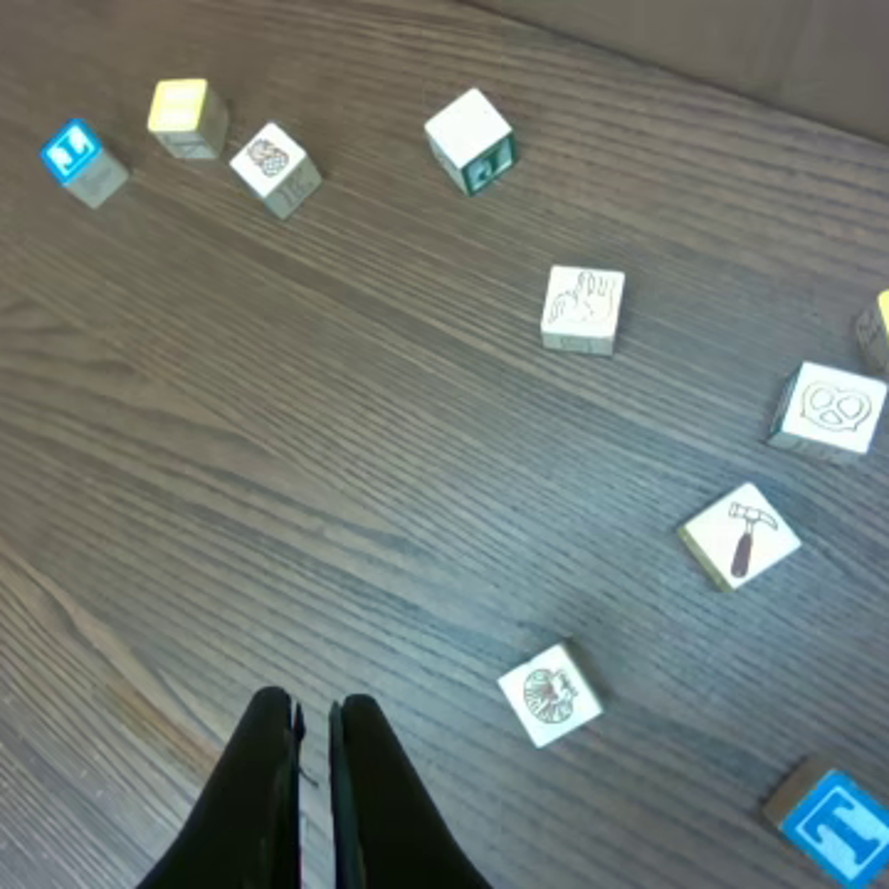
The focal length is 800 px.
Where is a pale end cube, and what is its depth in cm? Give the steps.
Pixel: (467, 132)
Edge pixels: (445, 107), (499, 174)
Span in pixels = √((499 − 445)² + (174 − 107)²) = 86 px
Actual span ≈ 4.0 cm
Depth = focal length × actual span ÷ span in pixels = 800 × 4.0 ÷ 86 = 37.2 cm
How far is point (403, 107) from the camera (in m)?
0.414
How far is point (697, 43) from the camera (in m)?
0.356
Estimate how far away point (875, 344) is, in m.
0.313
